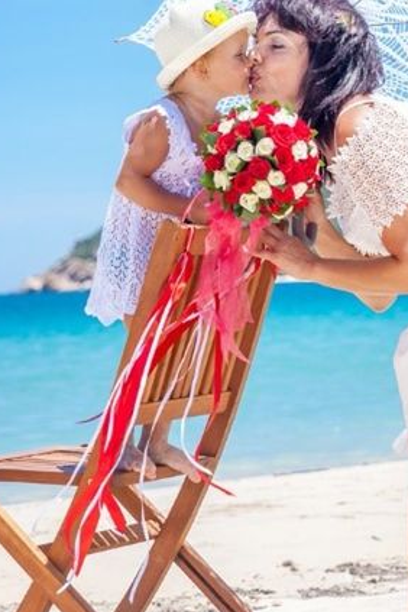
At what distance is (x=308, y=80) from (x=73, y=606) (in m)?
1.47

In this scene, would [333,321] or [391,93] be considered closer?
[391,93]

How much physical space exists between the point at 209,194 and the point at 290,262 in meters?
0.31

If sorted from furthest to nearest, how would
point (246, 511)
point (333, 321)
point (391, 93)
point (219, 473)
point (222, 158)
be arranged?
point (333, 321), point (219, 473), point (246, 511), point (391, 93), point (222, 158)

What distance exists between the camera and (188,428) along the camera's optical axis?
42.0 feet

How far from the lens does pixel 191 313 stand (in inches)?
144

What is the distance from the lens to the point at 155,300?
360 cm

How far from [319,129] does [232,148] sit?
31cm

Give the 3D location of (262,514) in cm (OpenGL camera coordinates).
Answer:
(33, -117, -801)

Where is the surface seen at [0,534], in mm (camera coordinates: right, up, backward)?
(-511, -573, -3609)

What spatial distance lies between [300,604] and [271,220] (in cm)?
225

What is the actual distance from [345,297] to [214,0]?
65.1 meters

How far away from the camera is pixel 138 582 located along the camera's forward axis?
3832mm

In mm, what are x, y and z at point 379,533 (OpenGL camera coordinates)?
(899, -1156, -7253)

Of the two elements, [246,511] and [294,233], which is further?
[246,511]

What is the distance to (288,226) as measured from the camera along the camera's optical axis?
371cm

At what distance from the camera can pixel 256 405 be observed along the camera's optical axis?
16.9 m

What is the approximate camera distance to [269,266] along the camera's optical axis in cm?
377

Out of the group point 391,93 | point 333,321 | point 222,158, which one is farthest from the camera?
point 333,321

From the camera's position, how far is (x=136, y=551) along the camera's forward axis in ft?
22.6

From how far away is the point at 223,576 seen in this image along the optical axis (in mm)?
6289

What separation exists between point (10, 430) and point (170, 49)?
12666mm

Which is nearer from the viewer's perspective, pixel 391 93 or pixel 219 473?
pixel 391 93
